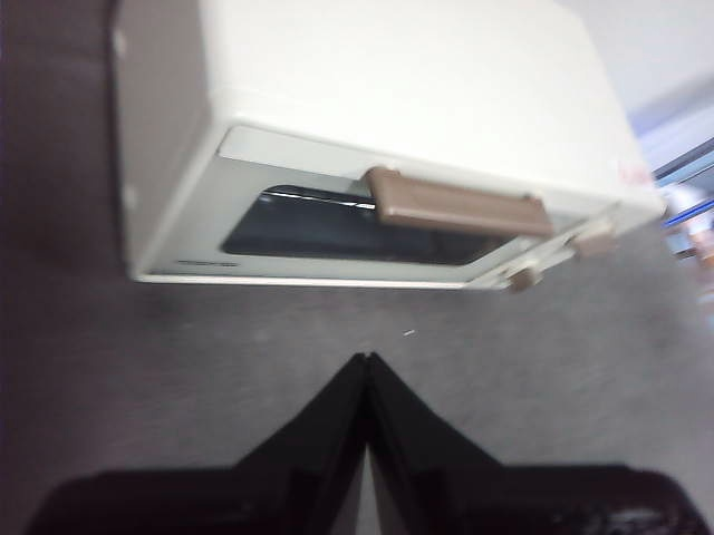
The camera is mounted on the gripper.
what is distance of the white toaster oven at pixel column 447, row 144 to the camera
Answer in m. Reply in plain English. I'd estimate 0.268 metres.
